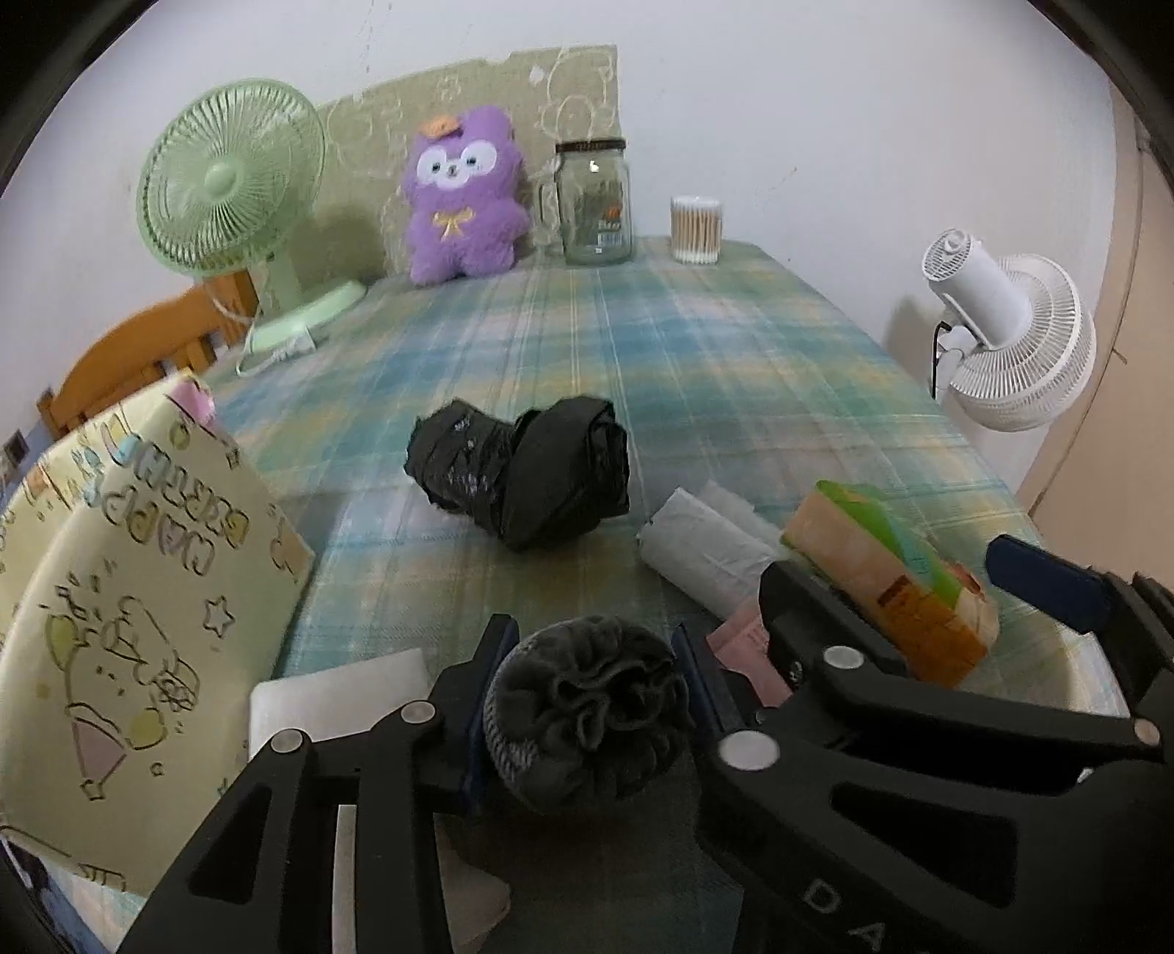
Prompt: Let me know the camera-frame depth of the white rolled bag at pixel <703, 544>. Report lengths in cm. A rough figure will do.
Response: 14 centimeters

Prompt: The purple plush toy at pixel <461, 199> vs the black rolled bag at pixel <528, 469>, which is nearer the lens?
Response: The black rolled bag

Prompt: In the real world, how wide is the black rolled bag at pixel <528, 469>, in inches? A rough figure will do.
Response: 2 inches

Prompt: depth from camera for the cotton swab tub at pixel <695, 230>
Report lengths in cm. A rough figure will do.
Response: 39 centimeters

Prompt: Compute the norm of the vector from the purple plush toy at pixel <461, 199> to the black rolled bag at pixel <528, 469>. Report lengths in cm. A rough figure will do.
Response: 41 centimeters

